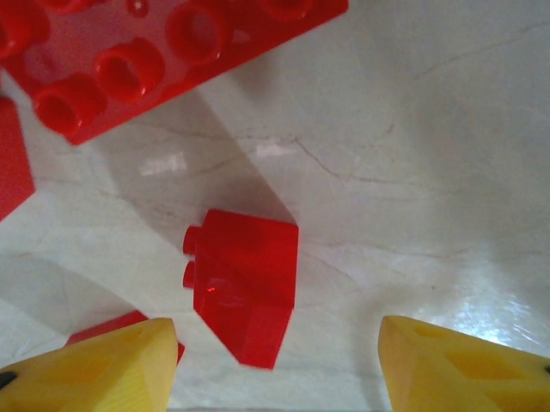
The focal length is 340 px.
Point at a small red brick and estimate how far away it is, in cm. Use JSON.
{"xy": [245, 287], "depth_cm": 8.8}
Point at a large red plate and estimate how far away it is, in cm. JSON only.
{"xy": [172, 51], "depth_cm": 5.8}
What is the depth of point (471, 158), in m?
0.087
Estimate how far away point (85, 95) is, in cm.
6.4
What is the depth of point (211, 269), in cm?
9.4
